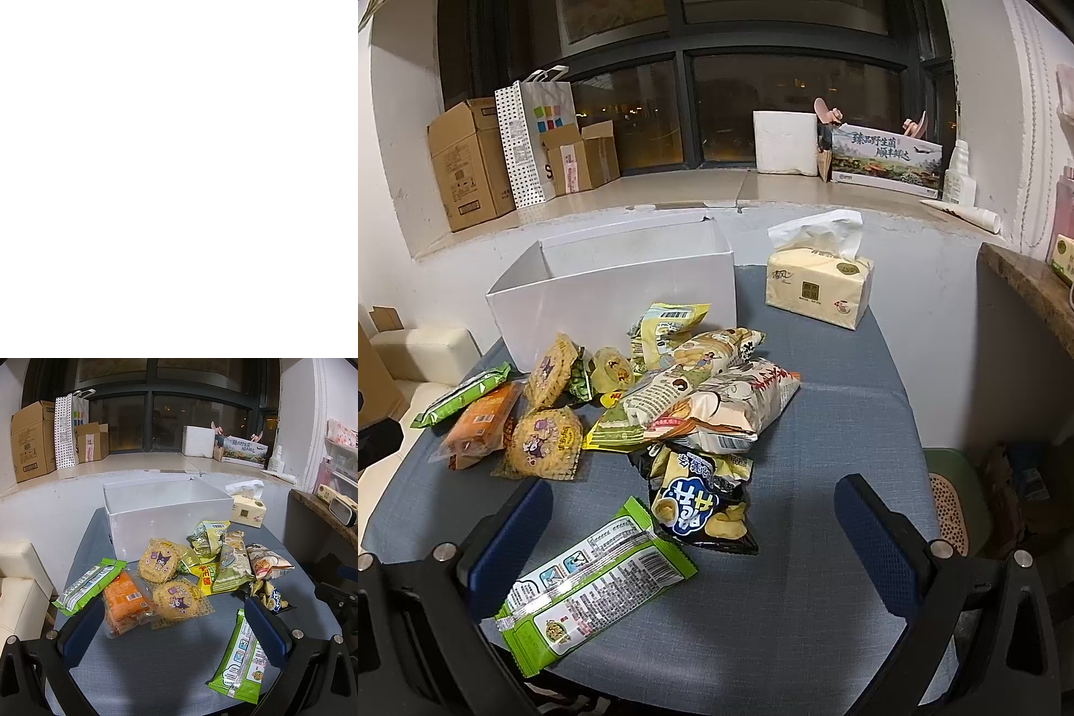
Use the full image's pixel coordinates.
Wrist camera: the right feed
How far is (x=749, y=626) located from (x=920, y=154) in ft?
3.135

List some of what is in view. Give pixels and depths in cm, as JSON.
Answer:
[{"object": "dark blue chip bag", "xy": [702, 506], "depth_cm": 20.0}, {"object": "blue-grey table", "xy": [807, 578], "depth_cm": 19.4}, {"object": "orange pack", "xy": [484, 421], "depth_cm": 27.4}, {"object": "empty white box", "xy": [608, 291], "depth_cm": 34.2}, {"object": "paper bag", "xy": [534, 140], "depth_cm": 69.4}, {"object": "tissue pack", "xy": [820, 280], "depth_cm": 41.0}]

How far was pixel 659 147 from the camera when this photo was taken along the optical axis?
3.109 ft

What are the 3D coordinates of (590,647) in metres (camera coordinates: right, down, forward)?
(-0.080, 0.192, 0.151)

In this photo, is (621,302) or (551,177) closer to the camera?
(621,302)

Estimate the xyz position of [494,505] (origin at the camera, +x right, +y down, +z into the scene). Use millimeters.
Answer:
(-200, 132, 238)

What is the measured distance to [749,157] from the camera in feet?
3.093

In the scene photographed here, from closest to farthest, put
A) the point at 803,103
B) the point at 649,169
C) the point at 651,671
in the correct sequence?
the point at 651,671
the point at 803,103
the point at 649,169

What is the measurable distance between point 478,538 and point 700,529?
0.159 meters

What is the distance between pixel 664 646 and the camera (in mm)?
158

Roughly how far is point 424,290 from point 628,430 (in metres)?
0.956

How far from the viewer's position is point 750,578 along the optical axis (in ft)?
0.648

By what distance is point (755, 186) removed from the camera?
63.9 centimetres

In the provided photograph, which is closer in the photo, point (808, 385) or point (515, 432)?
point (515, 432)

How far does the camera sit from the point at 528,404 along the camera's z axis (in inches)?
13.09

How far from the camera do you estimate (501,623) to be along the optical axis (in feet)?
0.474

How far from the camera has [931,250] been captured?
0.499 m

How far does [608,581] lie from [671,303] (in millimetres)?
276
